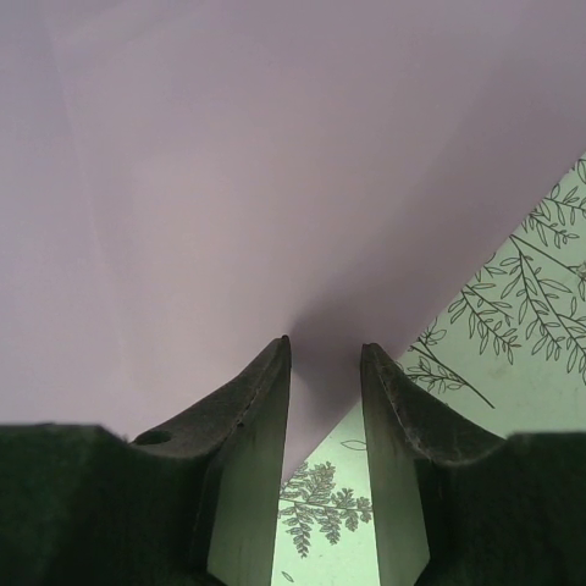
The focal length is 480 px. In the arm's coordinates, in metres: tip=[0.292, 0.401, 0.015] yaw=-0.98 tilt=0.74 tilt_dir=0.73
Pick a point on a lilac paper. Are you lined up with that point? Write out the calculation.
Lilac paper: pixel (178, 183)
Where the gripper would land if lowered straight down: (325, 350)
Offset right in the image ~ -0.046 m
Offset up in the image ~ 0.052 m
Image right, in the arm's axes = (cos(yaw), sin(yaw)) = (cos(-0.98), sin(-0.98)) = (0.557, -0.830)
Image up, in the arm's axes = (-sin(yaw), cos(yaw)) = (0.830, 0.557)
Move = offset right * image right + offset up * image up = -0.046 * (0.557, -0.830) + 0.052 * (0.830, 0.557) = (0.018, 0.067) m
Goal = tip + move = (0.292, 0.401) + (0.018, 0.067) = (0.310, 0.468) m
Distance to move = sqrt(0.018**2 + 0.067**2) = 0.069 m
Lined up (within 0.02 m)? 0.069 >= 0.02, so no
